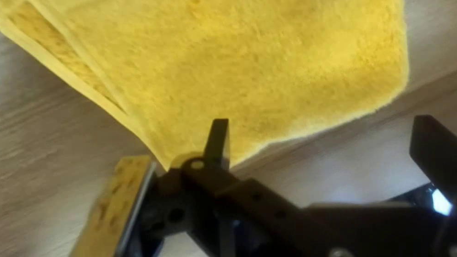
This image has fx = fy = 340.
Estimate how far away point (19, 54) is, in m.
0.166
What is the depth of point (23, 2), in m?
0.150
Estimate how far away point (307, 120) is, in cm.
23.1
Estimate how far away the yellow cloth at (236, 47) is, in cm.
18.8
